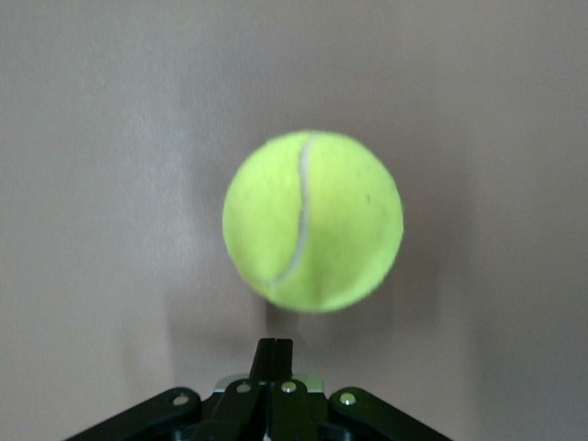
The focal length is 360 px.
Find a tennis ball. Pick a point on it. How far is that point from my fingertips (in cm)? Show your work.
Where the fingertips would meet: pixel (274, 359), depth: about 16.4 cm
Tennis ball: pixel (313, 227), depth: about 12.1 cm
Forward = object depth - fingertip depth = 12.1 - 16.4 = -4.3 cm
Right of the fingertips: about 1.6 cm
Down from the fingertips: about -6.1 cm
Straight-line distance = sqrt(forward^2 + right^2 + down^2) = sqrt((-4.3)^2 + 1.6^2 + (-6.1)^2) = 7.6 cm
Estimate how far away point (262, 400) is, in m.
0.12
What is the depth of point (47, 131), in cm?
14.2
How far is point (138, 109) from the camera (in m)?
0.14
